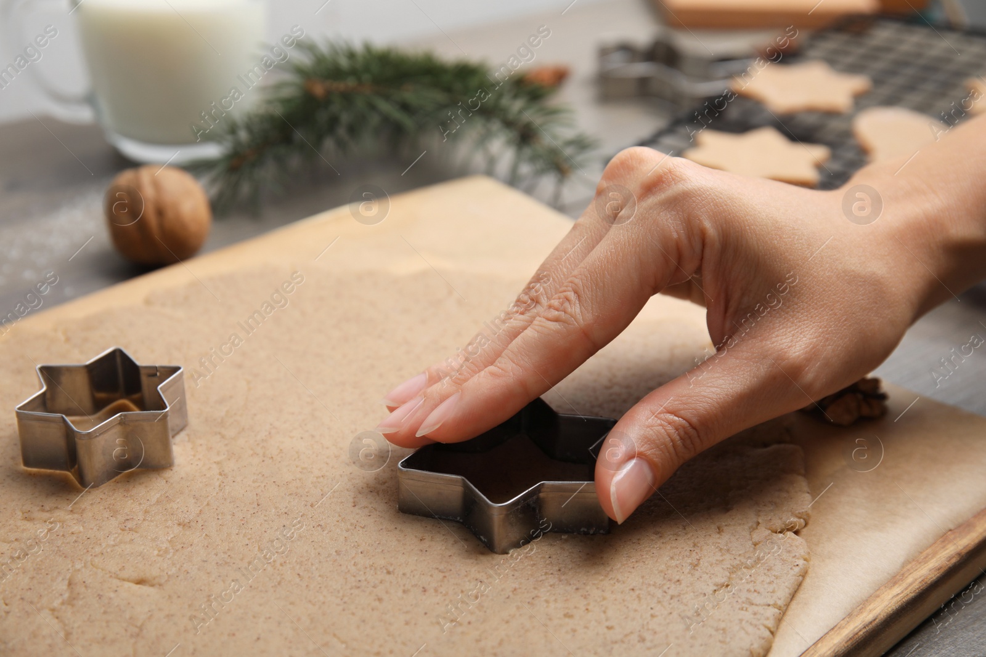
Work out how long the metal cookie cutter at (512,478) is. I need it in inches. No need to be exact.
2 inches
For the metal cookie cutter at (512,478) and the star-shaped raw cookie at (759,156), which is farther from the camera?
the star-shaped raw cookie
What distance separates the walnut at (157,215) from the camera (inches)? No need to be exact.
16 inches
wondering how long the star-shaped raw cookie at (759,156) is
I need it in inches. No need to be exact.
2 inches
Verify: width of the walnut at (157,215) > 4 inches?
no
